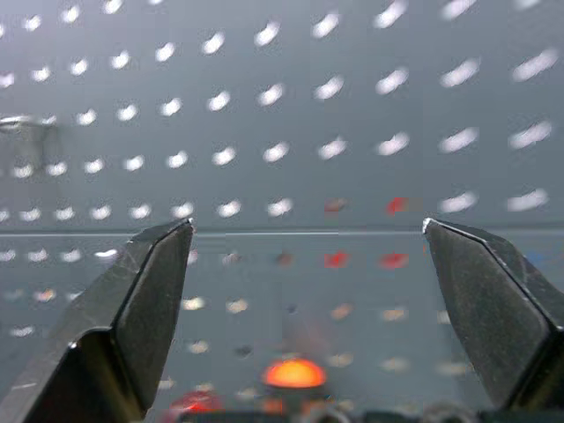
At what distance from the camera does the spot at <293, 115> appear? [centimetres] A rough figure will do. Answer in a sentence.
The spot at <293, 115> sits 16 centimetres from the camera.
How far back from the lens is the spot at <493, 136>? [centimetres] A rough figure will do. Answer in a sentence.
Seen from the camera, the spot at <493, 136> lies at a depth of 14 centimetres.
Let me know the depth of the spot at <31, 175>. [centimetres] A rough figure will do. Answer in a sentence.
The range from the camera to the spot at <31, 175> is 20 centimetres.
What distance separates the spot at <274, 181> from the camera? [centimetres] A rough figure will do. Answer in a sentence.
The distance between the lens and the spot at <274, 181> is 16 centimetres.
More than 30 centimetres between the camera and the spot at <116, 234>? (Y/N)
N.
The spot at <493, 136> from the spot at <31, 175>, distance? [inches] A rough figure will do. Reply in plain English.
Straight-line distance, the spot at <493, 136> to the spot at <31, 175>: 9 inches.
